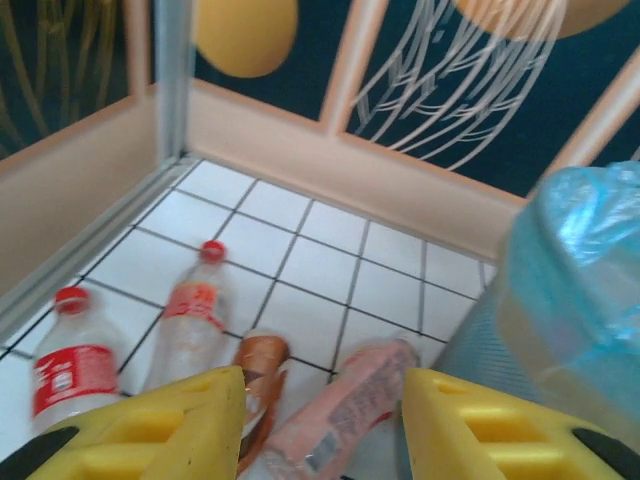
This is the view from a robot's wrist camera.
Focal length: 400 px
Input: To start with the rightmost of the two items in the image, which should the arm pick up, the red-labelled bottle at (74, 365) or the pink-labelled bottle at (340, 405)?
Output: the pink-labelled bottle
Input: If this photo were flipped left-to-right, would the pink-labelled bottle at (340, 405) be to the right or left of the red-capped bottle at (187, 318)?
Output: left
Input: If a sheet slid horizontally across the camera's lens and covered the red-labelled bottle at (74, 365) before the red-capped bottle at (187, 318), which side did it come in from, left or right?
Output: left
